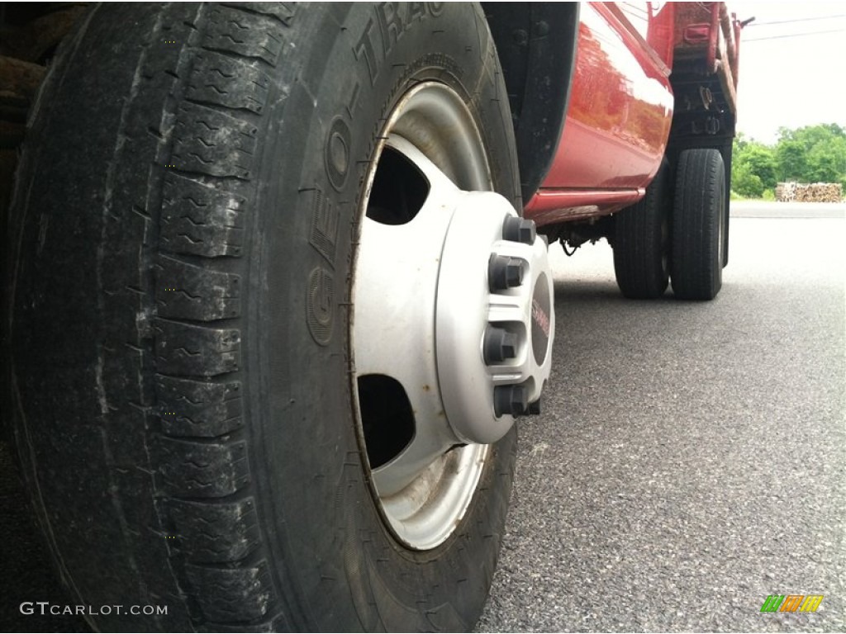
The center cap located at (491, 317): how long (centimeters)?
23.0 cm or so.
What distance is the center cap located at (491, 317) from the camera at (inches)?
That's 43.2 in.
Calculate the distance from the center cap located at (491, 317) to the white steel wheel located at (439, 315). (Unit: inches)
That's roughly 2.1 in.
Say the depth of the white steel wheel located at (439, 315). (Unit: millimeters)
Around 1075 mm.
